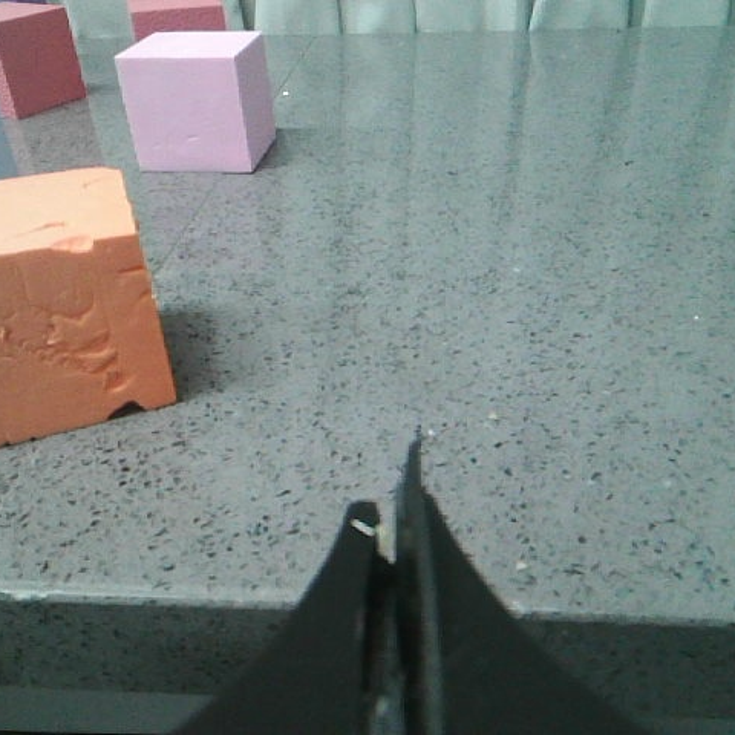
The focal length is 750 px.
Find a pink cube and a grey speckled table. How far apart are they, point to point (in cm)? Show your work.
Pink cube: at (193, 100), depth: about 39.0 cm
Grey speckled table: at (584, 307), depth: about 28.1 cm
Gap across the image: about 20.5 cm
Depth gap = 39.0 - 28.1 = 10.9 cm
Total distance = sqrt(gap across the image^2 + depth gap^2) = sqrt(20.5^2 + 10.9^2) = 23.2 cm
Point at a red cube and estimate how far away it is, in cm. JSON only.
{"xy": [9, 52], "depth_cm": 48.8}
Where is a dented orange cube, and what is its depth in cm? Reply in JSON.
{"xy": [34, 307], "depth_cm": 20.7}
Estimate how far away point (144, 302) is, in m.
0.22
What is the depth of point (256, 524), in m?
0.20
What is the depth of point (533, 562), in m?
0.18
